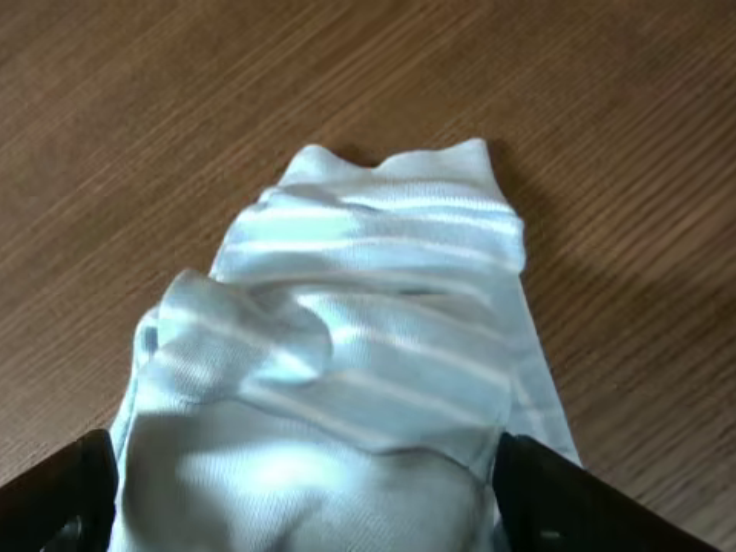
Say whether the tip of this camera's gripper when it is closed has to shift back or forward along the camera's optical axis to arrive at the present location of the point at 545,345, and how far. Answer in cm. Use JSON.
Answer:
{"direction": "forward", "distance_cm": 5.1}

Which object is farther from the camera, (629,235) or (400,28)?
(400,28)

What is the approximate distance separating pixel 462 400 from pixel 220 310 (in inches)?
2.11

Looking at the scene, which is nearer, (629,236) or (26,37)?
(629,236)

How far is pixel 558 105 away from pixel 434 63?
4.4 cm

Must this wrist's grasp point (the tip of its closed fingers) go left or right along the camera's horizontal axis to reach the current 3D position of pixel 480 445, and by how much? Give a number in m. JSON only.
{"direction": "right", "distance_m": 0.033}

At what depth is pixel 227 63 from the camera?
0.19 metres

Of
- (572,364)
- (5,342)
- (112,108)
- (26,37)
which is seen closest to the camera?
(572,364)

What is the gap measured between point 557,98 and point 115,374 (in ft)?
0.57

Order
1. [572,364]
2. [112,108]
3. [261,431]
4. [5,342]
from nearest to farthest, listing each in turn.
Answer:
1. [261,431]
2. [572,364]
3. [5,342]
4. [112,108]

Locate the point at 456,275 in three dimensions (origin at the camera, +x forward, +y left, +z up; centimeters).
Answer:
(13.0, -2.2, 0.0)

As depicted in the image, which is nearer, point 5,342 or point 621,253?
point 621,253

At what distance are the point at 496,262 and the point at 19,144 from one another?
0.657 ft

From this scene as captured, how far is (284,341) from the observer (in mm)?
102

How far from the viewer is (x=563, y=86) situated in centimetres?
16.8

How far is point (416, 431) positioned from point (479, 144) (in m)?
0.10

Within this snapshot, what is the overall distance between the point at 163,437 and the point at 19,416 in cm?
10.6

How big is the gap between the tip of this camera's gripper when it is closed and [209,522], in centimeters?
2.3

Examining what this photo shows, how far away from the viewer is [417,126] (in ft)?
0.56

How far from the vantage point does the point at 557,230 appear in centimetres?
15.5

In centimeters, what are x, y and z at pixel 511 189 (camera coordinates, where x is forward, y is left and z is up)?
(16.0, -4.4, 2.7)

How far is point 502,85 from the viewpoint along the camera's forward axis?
0.17 metres

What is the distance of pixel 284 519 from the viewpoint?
0.299ft

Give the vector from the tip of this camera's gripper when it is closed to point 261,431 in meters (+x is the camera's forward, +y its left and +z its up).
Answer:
(0.002, 0.011, 0.004)

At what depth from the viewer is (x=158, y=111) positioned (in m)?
0.19

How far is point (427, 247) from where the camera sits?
13.0cm

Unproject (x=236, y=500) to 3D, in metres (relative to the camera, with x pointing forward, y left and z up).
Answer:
(0.092, 0.025, -0.043)
